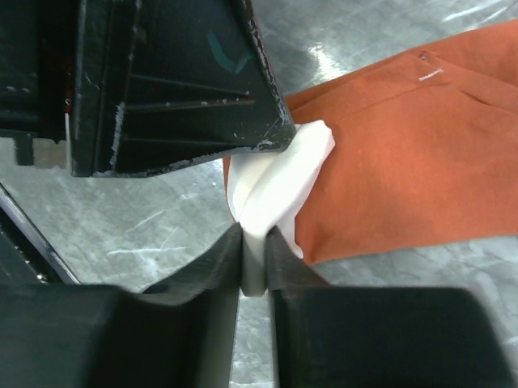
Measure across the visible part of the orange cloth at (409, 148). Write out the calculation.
Actual size: about 8.8 cm
Edges: (396, 56), (423, 245)
Size in the image = sqrt((423 - 396)^2 + (245 - 56)^2) = 191 px
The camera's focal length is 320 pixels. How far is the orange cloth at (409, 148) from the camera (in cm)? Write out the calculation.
Distance from the camera = focal length * actual size / size in the image = 320 * 8.8 / 191 = 14.7 cm
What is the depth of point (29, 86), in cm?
6.8
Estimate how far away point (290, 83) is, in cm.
16.0
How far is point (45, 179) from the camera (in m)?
0.199
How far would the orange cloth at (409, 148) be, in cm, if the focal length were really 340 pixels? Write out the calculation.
Distance from the camera = focal length * actual size / size in the image = 340 * 8.8 / 191 = 15.7 cm
